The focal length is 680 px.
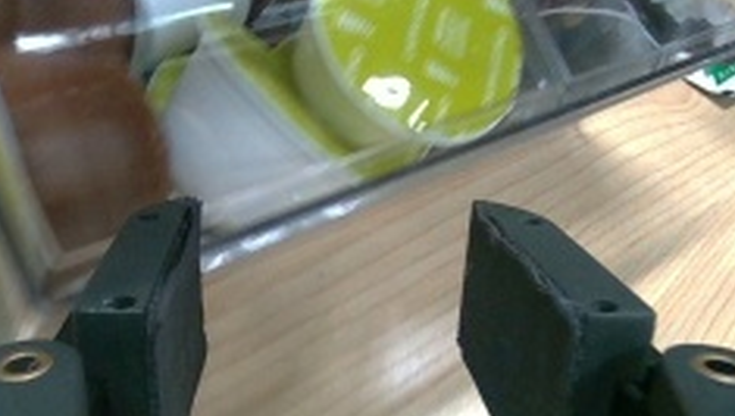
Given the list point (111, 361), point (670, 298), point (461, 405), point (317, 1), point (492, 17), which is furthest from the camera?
point (670, 298)

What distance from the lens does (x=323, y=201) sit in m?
0.13

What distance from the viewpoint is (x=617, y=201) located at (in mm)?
285

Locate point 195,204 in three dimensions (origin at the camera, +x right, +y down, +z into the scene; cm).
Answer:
(-2.6, 0.0, 10.2)

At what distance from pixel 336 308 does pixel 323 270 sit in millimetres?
15

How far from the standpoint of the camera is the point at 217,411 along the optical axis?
172 millimetres

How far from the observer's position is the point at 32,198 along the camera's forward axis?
0.10 meters

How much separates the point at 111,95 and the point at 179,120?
0.01m

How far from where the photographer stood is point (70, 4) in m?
0.14

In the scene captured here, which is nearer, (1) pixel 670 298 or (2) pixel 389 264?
(2) pixel 389 264

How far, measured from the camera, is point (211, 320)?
7.52 inches

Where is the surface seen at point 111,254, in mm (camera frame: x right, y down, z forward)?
(-34, 6, 86)

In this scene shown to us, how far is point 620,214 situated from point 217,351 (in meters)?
0.17

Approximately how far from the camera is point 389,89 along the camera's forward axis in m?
0.14

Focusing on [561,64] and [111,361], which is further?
[561,64]

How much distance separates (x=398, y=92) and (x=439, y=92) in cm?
1.0

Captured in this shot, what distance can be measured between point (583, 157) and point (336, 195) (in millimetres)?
194

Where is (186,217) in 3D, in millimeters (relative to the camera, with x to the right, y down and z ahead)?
(-27, 1, 98)

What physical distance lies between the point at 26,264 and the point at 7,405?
3.3 cm

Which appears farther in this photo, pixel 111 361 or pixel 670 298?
pixel 670 298

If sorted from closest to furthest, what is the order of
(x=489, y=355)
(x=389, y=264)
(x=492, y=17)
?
1. (x=489, y=355)
2. (x=492, y=17)
3. (x=389, y=264)

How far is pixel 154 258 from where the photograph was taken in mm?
86

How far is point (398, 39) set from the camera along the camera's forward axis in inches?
5.79
